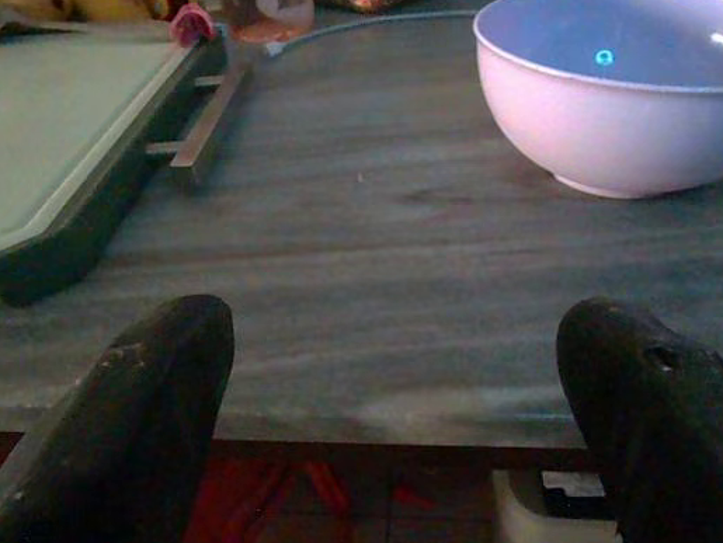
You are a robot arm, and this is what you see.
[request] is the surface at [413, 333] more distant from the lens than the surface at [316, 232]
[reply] no
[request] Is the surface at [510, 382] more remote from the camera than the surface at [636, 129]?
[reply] no
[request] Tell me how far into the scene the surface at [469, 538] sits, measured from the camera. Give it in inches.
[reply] roughly 32.6 inches
